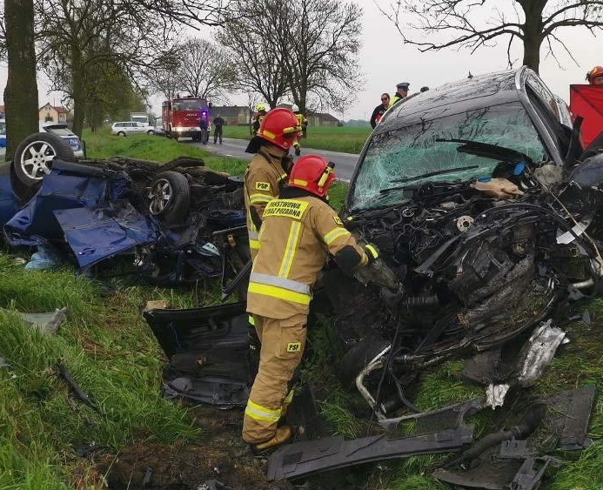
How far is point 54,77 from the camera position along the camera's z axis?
2216cm

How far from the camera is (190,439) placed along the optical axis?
3.44 m

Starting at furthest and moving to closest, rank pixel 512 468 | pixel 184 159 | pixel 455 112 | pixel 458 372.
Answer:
pixel 184 159, pixel 455 112, pixel 458 372, pixel 512 468

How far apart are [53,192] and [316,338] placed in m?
3.36

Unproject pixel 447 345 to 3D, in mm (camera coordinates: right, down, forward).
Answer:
(771, 533, 3055)

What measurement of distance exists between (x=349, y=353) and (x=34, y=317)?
2.47 meters

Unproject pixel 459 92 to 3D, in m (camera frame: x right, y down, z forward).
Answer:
(1.39, -1.33, 5.13)

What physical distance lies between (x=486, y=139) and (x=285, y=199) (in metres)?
1.80

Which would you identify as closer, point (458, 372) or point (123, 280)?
point (458, 372)

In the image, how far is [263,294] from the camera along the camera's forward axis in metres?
3.33

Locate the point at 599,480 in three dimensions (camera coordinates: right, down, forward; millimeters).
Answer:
(1083, 859, 2106)

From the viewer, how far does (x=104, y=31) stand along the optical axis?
2267cm

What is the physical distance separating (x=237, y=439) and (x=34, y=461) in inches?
50.7

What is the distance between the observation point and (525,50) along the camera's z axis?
35.8 ft

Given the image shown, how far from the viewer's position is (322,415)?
3397 mm

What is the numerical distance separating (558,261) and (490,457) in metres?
1.26

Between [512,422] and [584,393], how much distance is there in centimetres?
33

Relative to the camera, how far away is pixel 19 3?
9.17 m

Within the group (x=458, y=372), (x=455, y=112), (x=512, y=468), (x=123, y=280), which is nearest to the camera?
(x=512, y=468)

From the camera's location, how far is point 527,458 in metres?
2.27

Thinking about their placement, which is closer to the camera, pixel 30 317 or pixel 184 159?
pixel 30 317

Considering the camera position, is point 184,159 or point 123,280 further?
point 184,159

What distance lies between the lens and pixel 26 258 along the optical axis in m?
5.92
